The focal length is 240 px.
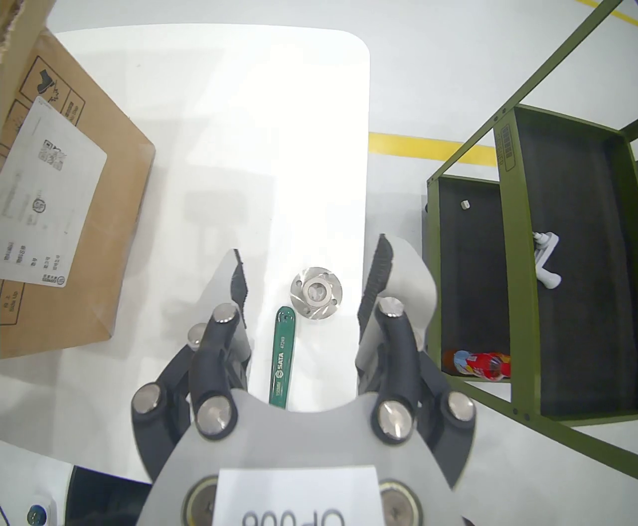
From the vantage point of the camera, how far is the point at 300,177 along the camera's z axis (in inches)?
11.40

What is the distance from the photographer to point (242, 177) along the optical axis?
291mm

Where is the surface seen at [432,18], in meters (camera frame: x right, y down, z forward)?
(0.668, -1.254, 1.130)

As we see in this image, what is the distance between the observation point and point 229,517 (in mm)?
43

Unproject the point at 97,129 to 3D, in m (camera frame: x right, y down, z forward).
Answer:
(-0.195, -0.120, 0.214)

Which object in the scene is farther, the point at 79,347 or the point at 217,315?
the point at 79,347

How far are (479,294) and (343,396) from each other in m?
0.727

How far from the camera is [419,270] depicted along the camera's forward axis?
9.9 centimetres

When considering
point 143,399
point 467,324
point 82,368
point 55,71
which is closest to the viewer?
point 143,399

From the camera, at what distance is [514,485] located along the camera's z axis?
74.3cm

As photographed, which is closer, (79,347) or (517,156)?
(79,347)

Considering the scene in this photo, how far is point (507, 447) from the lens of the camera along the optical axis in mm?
770

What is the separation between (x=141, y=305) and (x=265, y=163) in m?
0.217

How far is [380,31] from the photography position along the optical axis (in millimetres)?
1102

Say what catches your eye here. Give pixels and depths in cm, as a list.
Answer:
- white paper label (49, 219): 17.7 cm
- olive-green metal rack (513, 249): 45.8 cm

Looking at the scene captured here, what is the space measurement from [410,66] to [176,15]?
46.73 inches

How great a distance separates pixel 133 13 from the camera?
1112mm

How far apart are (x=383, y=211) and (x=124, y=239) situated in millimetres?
838
